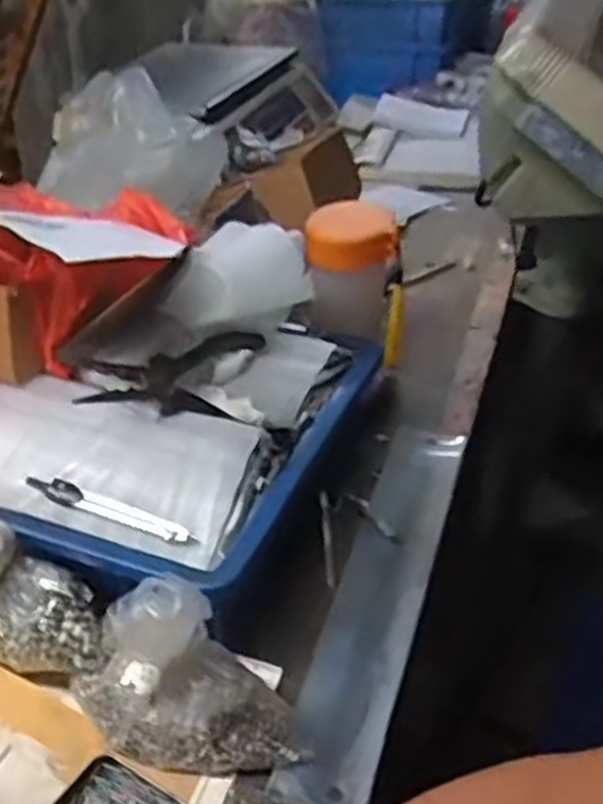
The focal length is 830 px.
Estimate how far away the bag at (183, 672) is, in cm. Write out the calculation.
Opposite edges: (145, 579), (287, 765)
Actual span ≈ 12.4 cm
Span in pixels = √((287 − 145)² + (765 − 579)²) = 234 px
Distance = focal length × actual span / span in pixels = 830 × 12.4 / 234 = 44.0 cm
